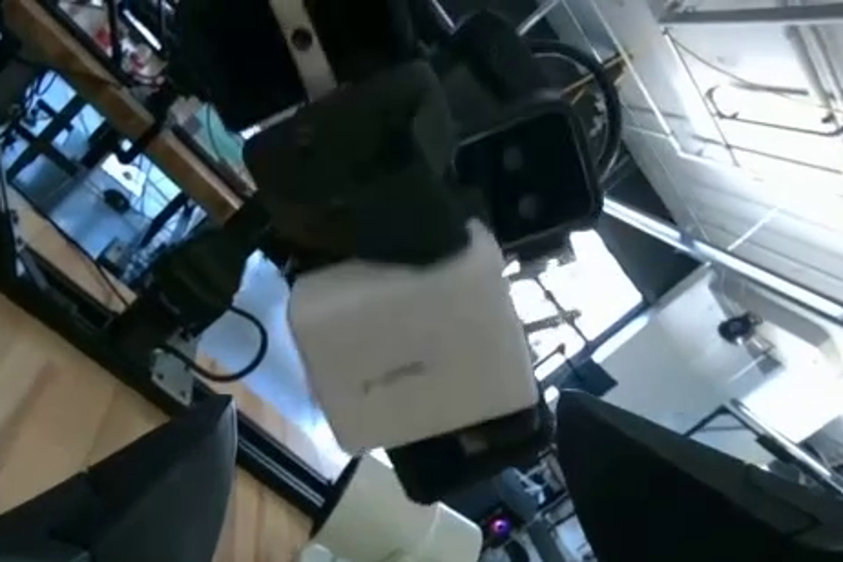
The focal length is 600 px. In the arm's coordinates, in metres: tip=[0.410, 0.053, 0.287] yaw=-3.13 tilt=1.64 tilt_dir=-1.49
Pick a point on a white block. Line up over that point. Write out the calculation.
White block: pixel (409, 356)
Where the gripper would land: below the image
Gap right in the image ≈ -0.004 m
Gap up in the image ≈ 0.019 m
Image right, in the arm's axes = (cos(yaw), sin(yaw)) = (cos(-3.13), sin(-3.13)) = (-1.000, -0.012)
Image up, in the arm's axes = (-sin(yaw), cos(yaw)) = (0.012, -1.000)
Move = gap right × image right + gap up × image up = -0.004 × (-1.000, -0.012) + 0.019 × (0.012, -1.000) = (0.004, -0.019) m
Target = tip + move = (0.410, 0.053) + (0.004, -0.019) = (0.414, 0.034) m
Length of the move = √(0.004² + (-0.019)²) = 0.019 m
Lined up already (within 0.02 m)? 0.019 < 0.02, so yes
